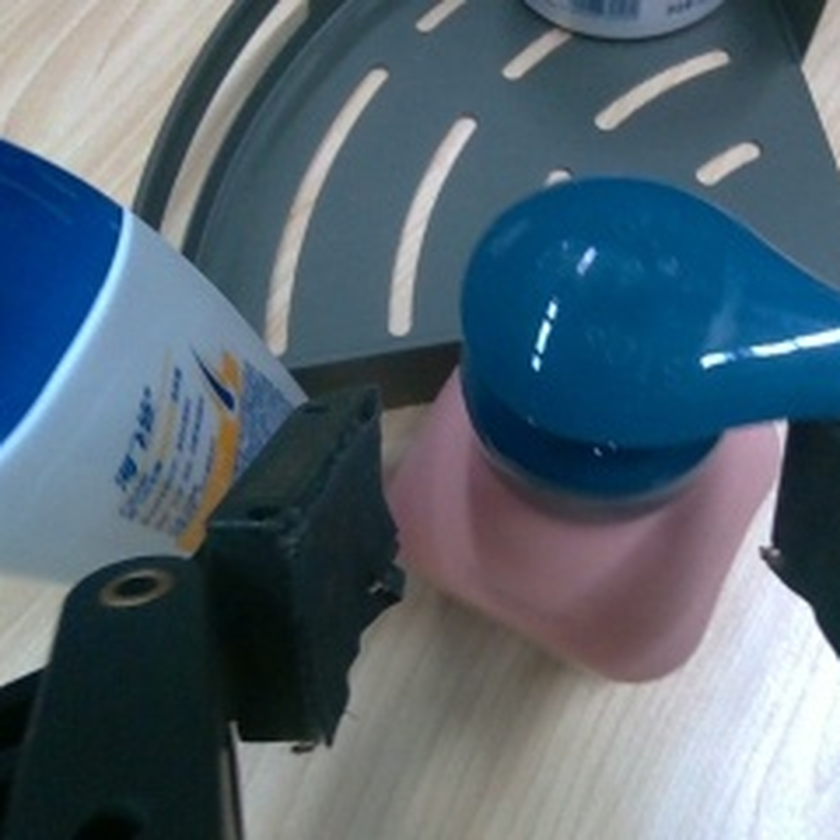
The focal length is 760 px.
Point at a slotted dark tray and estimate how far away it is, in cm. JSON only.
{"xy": [386, 68], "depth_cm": 27.6}
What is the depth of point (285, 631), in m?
0.074
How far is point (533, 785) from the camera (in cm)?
20.1
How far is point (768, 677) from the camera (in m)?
0.206
